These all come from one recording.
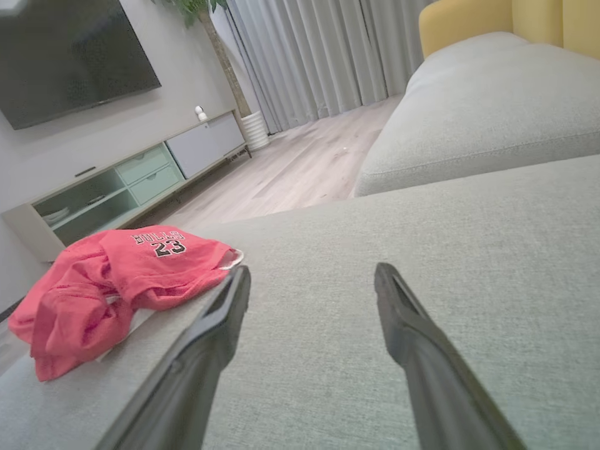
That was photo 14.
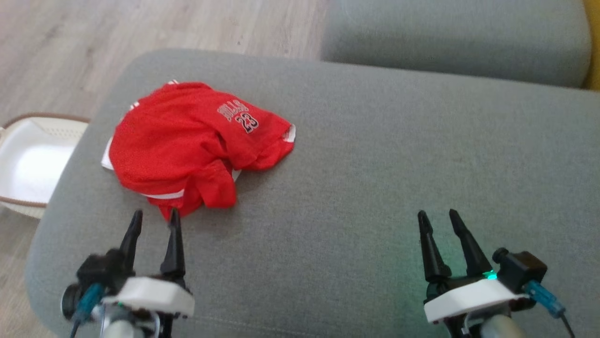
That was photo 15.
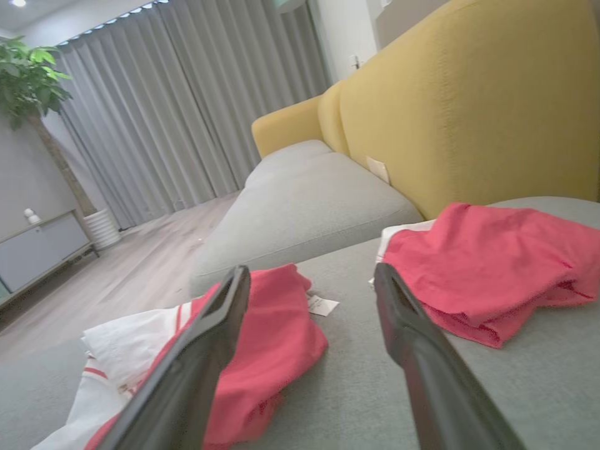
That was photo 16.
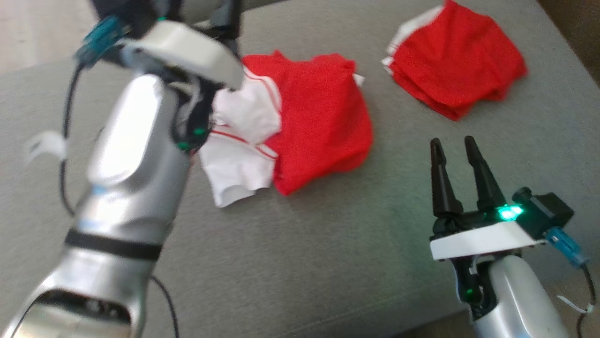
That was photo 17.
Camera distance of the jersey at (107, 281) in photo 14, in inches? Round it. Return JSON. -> {"result_in": 13}
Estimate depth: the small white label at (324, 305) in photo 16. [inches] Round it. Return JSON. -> {"result_in": 13}
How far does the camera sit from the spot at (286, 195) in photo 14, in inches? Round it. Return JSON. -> {"result_in": 71}
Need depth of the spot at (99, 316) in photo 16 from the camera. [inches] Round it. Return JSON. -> {"result_in": 61}
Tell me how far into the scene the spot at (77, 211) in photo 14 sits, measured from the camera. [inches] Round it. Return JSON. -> {"result_in": 76}
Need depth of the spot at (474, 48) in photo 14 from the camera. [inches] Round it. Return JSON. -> {"result_in": 65}
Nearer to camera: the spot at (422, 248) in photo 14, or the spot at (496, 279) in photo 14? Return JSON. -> {"result": "spot at (496, 279) in photo 14"}
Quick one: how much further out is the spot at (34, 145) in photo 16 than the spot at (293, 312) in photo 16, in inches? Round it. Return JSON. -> {"result_in": 113}
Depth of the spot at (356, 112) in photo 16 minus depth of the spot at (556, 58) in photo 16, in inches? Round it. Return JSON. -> {"result_in": 27}
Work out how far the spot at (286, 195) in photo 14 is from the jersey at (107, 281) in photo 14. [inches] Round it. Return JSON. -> {"result_in": 59}
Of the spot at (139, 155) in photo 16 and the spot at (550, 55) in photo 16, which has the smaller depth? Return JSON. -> {"result": "spot at (550, 55) in photo 16"}
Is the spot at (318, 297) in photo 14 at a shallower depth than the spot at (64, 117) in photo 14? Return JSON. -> {"result": true}
